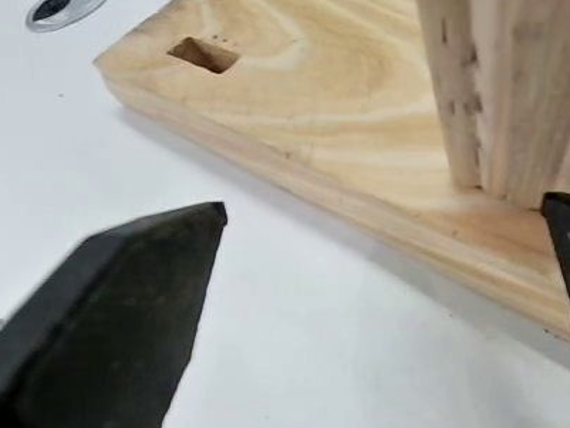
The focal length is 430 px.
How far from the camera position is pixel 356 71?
0.566ft

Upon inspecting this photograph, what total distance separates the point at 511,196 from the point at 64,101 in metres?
0.25

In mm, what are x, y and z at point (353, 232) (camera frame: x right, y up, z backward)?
(27, -7, -166)

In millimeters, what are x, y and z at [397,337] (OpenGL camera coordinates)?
(37, -41, -141)

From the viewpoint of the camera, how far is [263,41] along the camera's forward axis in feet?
0.66

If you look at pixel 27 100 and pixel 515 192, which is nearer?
pixel 515 192

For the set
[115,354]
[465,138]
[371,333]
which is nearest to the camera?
[115,354]

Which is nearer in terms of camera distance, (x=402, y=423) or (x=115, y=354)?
(x=115, y=354)

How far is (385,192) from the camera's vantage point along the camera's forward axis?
13.9cm

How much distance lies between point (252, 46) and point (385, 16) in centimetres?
6.3

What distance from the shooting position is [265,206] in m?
0.18

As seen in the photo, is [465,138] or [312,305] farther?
[312,305]

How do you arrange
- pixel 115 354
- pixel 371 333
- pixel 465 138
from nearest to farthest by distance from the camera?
pixel 115 354 < pixel 465 138 < pixel 371 333

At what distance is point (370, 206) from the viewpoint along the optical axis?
0.479ft

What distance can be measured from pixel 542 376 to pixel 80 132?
0.24 m

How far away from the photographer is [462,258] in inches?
5.10

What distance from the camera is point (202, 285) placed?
0.09 meters

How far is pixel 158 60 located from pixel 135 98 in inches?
0.91

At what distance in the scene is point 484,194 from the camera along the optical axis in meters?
0.12

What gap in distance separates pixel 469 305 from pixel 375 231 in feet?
0.14

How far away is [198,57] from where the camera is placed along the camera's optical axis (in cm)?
22.5

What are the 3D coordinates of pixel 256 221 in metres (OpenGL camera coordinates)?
(-0.011, -0.003, -0.182)

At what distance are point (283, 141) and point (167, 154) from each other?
0.08 m
